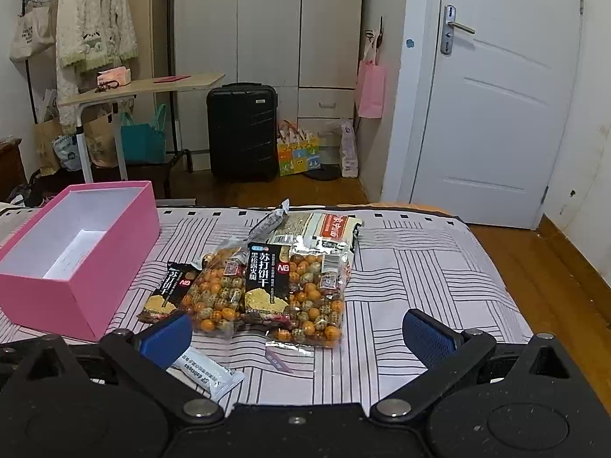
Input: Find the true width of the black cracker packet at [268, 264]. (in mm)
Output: My estimate is 55 millimetres.
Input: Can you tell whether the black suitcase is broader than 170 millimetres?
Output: yes
